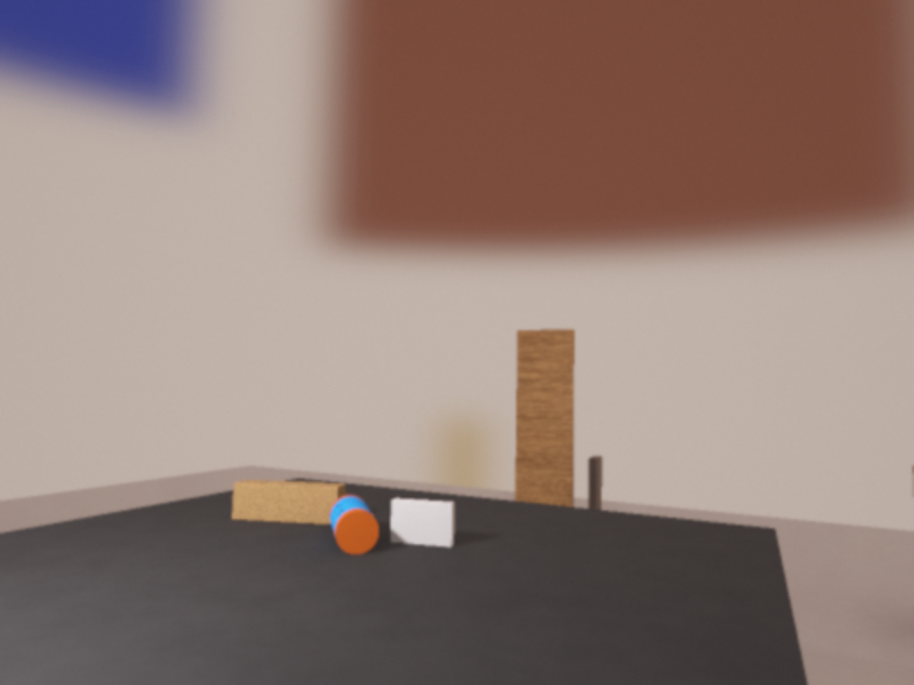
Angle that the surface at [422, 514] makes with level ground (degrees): 90°
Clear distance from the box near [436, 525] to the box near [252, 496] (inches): 5.0 in
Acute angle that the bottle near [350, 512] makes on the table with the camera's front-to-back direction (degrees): 16°
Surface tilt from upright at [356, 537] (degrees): 0°
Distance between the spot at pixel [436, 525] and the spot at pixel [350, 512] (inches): 4.8 in
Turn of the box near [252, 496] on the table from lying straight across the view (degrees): 8°
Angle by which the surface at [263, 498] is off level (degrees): 90°
